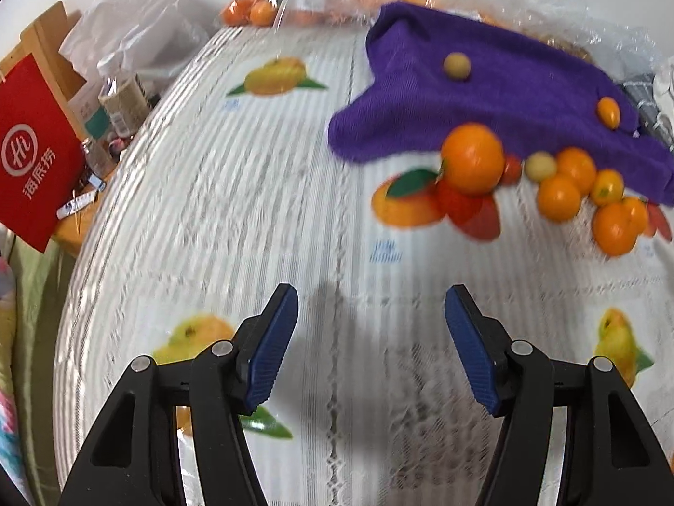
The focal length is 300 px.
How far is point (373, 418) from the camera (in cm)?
10.8
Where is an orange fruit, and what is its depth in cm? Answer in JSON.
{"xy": [471, 149], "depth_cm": 16.0}
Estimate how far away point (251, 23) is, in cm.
29.3
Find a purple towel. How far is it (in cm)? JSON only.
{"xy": [538, 95], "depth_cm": 26.7}
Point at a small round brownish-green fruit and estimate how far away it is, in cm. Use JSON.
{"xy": [458, 63], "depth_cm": 23.7}
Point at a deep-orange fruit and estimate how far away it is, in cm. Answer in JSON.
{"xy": [573, 163], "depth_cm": 17.9}
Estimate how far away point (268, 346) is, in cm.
7.9
